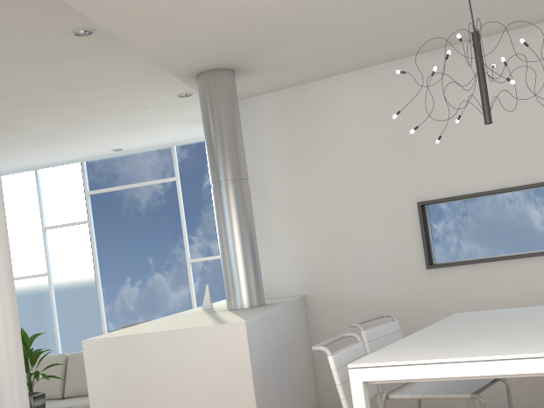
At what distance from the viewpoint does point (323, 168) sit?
5.02 m

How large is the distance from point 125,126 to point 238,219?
8.64ft

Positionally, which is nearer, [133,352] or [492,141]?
[133,352]

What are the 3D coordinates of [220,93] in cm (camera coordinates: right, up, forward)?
(-29, 62, 439)

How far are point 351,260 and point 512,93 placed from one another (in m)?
1.37

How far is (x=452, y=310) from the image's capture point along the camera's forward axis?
4.65 meters

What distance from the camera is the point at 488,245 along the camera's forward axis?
4.65 m

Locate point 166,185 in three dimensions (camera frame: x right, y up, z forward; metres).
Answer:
(-1.09, 0.19, 7.99)

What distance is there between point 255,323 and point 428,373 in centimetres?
128

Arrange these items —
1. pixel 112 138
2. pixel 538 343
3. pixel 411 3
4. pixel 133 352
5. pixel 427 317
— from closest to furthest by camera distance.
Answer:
pixel 538 343
pixel 133 352
pixel 411 3
pixel 427 317
pixel 112 138

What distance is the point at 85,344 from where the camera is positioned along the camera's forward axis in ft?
11.1

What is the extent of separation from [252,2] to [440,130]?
68.5 inches

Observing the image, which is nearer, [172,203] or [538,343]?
[538,343]

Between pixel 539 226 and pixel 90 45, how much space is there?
273 cm

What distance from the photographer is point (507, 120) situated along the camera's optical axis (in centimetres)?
453

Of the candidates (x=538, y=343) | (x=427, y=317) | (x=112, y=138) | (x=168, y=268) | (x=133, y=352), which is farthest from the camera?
(x=168, y=268)

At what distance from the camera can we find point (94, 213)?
812cm

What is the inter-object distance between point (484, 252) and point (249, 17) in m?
2.07

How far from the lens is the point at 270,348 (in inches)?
145

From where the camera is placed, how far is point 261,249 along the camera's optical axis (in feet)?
17.1

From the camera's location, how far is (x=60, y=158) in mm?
7692

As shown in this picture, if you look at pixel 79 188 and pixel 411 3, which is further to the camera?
pixel 79 188

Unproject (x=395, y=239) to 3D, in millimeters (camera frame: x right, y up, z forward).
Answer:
(754, -219, 4803)
